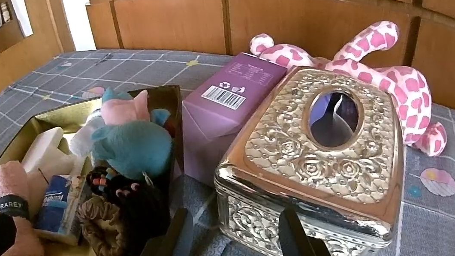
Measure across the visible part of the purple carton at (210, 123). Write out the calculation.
True size ≈ 14.0 cm
Endpoints: (184, 164), (254, 56)
Size in the image = √((254 - 184)² + (164 - 56)²) = 129 px
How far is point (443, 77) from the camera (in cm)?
37.7
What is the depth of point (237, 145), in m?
0.17
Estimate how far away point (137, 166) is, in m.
0.23
